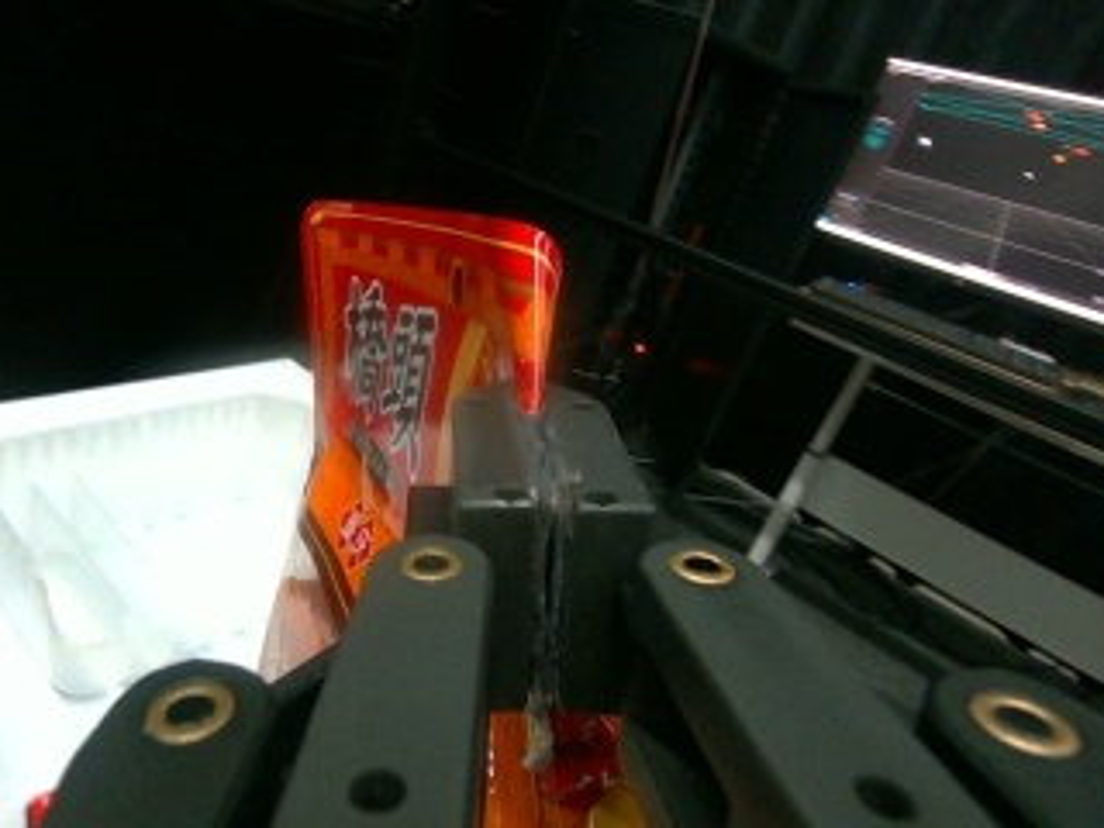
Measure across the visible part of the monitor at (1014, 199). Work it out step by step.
Physical size ≈ 34.8 cm
Edge pixels: (997, 286), (1037, 87)
Size in pixels = √((1037 − 997)² + (286 − 87)²) = 203 px
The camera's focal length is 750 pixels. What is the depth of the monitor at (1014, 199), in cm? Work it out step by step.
Depth = focal length × physical size / size in pixels = 750 × 34.8 / 203 = 128.6 cm
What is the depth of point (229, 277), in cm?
156.8
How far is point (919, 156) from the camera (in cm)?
143.7
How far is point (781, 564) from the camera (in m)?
1.951
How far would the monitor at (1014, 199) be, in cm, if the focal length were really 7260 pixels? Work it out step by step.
Depth = focal length × physical size / size in pixels = 7260 × 34.8 / 203 = 1244.6 cm
